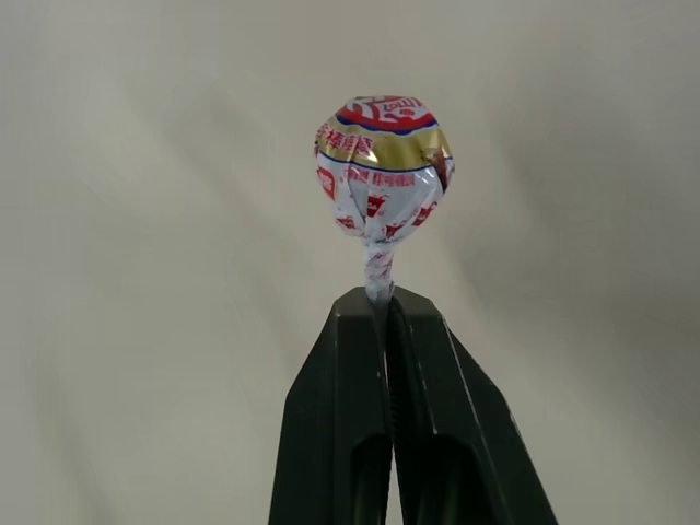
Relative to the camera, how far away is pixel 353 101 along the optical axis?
9.0cm

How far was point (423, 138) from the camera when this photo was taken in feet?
0.271

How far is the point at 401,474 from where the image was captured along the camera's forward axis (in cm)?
6.9

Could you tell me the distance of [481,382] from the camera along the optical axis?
0.067 metres

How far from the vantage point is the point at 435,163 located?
0.081 m

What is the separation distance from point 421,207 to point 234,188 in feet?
0.309

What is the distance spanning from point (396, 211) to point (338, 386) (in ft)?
0.113

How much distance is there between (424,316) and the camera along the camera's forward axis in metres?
0.079

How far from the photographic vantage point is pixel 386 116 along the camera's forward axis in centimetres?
8.5

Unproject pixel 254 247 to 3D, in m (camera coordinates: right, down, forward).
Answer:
(-0.034, -0.006, 0.151)

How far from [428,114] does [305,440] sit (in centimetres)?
6.4

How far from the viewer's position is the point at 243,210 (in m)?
0.154

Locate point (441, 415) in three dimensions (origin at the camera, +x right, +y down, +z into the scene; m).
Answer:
(0.013, 0.022, 0.061)

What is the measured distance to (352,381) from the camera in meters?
0.065

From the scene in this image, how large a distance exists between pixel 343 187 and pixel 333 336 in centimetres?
2.8

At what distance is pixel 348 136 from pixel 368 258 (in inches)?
0.96

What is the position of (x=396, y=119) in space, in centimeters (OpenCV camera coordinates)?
(0.9, -2.8, 8.4)

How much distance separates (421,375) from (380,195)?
3.4 cm
